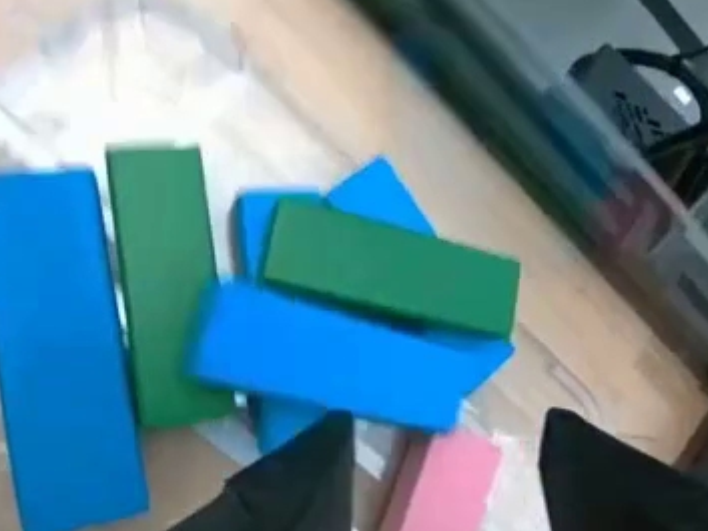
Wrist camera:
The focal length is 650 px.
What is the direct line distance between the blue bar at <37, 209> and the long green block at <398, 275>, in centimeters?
~9 centimeters
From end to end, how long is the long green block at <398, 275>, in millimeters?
~73 millimeters
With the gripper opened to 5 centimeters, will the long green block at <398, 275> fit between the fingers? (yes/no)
Yes
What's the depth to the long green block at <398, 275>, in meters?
~0.18 meters
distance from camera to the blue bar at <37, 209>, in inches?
~6 inches
